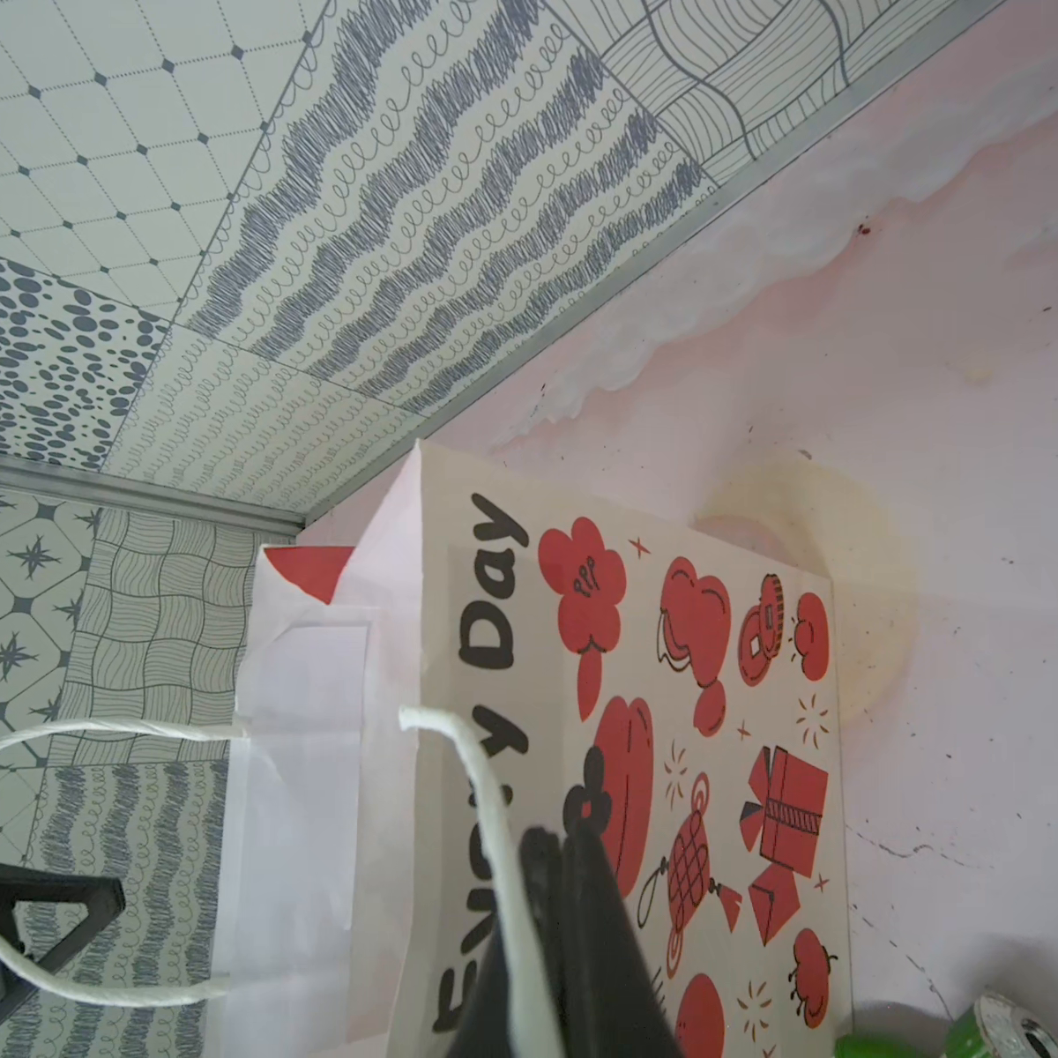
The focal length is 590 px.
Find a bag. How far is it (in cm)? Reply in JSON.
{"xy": [629, 651], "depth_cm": 18.6}
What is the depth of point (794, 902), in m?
0.251
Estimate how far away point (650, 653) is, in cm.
19.4
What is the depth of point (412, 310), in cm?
55.3
